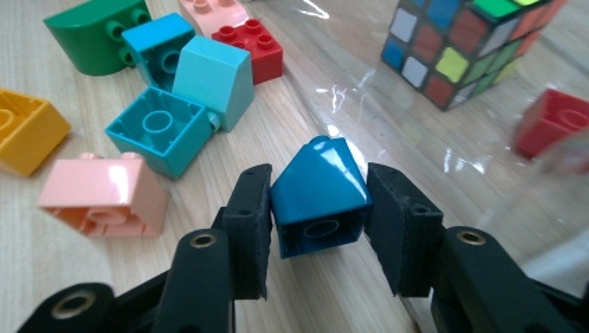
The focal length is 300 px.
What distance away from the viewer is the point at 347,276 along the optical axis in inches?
4.88

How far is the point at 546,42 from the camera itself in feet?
0.715

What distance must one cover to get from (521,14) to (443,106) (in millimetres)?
54

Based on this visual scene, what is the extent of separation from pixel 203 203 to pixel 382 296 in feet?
0.283

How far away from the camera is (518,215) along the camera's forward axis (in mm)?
142

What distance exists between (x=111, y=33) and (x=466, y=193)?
0.202 meters

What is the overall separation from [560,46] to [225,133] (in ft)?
0.800

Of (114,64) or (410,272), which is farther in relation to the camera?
(114,64)

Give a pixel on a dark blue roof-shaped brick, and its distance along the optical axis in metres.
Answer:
(320,190), 0.084 metres

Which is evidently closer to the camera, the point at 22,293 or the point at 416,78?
the point at 22,293

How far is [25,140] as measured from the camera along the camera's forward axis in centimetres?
13.1

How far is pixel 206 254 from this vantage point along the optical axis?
61mm

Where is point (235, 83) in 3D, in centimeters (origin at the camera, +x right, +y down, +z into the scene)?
(-2.8, -4.0, 14.6)

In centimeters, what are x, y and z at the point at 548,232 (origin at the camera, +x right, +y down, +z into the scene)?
(11.6, 3.0, 13.8)

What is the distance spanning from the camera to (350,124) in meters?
0.168

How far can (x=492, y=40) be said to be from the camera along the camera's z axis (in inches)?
5.40

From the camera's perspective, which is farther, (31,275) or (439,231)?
(31,275)

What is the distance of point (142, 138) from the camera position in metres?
0.145
